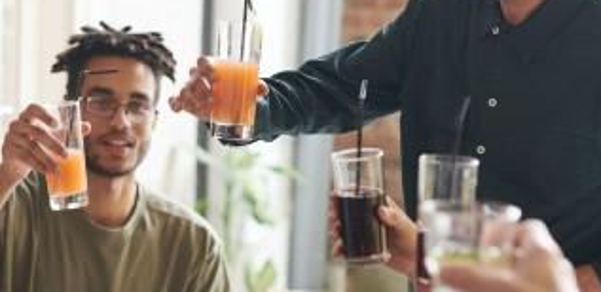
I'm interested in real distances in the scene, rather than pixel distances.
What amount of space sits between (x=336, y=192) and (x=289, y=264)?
3.94 meters

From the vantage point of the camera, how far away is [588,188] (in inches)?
121

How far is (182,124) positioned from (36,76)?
2.59 feet

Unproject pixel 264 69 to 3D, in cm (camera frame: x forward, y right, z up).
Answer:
(607, -12, 26)

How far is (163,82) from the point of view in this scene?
528 cm

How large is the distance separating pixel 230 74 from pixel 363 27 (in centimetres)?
366

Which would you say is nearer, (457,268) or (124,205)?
(457,268)

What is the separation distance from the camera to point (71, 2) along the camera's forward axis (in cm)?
503

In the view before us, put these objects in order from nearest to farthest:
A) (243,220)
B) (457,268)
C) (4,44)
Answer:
(457,268)
(4,44)
(243,220)

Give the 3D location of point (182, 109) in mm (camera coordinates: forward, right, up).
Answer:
(2965, -196, 62)

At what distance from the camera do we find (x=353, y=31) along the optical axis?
6.59m

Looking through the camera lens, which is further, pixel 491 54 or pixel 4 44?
pixel 4 44

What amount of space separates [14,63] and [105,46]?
166 centimetres

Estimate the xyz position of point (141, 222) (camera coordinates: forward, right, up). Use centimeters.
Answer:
(327, -29, -14)

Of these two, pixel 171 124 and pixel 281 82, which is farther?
pixel 171 124

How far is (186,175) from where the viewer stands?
579cm

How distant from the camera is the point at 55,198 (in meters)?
2.84

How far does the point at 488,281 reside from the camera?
67.0 inches

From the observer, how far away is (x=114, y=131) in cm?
321

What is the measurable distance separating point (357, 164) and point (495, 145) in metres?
0.68

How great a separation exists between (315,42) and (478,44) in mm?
3069

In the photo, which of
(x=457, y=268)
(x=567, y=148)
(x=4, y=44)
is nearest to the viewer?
(x=457, y=268)

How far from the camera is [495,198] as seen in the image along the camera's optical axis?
313 cm
